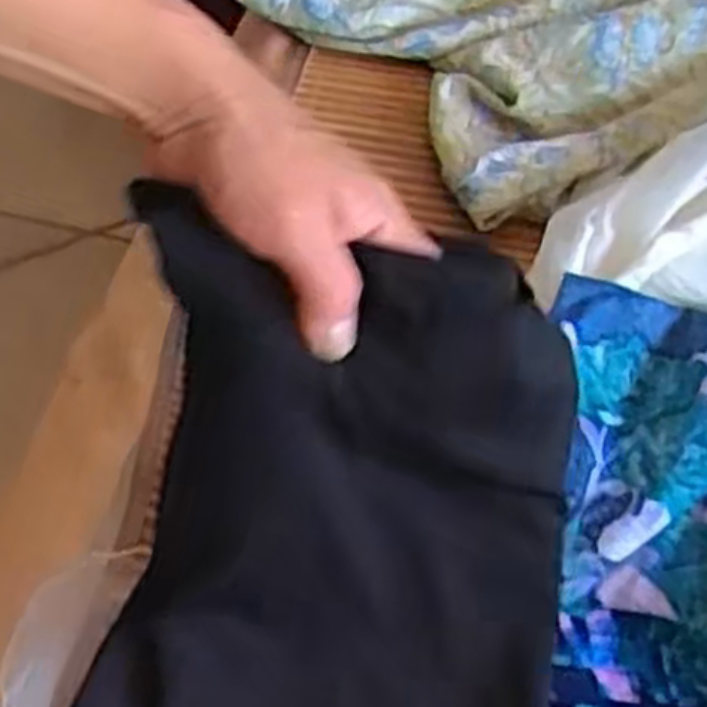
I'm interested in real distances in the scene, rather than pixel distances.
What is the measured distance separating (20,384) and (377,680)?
78.5 centimetres

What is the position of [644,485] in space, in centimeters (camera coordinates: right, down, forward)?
(13.0, 5.8, 51.5)

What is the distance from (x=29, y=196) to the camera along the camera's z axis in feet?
4.226

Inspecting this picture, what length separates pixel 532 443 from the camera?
0.435m

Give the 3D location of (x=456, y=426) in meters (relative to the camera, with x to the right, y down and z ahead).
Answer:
(0.037, 0.026, 0.416)

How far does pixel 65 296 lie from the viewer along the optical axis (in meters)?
1.177

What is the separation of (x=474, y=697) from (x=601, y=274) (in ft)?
0.708

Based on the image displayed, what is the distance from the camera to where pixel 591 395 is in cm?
54.5

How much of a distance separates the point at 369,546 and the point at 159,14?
0.209 m

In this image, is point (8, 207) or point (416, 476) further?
point (8, 207)

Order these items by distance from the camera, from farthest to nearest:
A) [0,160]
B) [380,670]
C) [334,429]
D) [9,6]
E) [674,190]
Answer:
[0,160] > [674,190] > [380,670] > [334,429] > [9,6]

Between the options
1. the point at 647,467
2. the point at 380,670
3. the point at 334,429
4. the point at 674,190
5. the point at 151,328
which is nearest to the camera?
the point at 334,429

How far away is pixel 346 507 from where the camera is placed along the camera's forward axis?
1.405 ft

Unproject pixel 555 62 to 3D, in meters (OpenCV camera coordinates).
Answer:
(0.118, -0.170, 0.655)

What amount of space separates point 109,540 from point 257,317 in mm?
208

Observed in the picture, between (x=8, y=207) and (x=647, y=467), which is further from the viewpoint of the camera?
(x=8, y=207)

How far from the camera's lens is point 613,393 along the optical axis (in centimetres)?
54.5

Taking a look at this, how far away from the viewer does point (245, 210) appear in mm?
364

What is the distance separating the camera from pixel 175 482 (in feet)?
1.430

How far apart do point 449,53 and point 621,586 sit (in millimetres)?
340

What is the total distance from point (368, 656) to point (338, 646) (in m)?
0.012

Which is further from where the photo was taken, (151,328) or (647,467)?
(151,328)

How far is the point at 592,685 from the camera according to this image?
0.498 metres
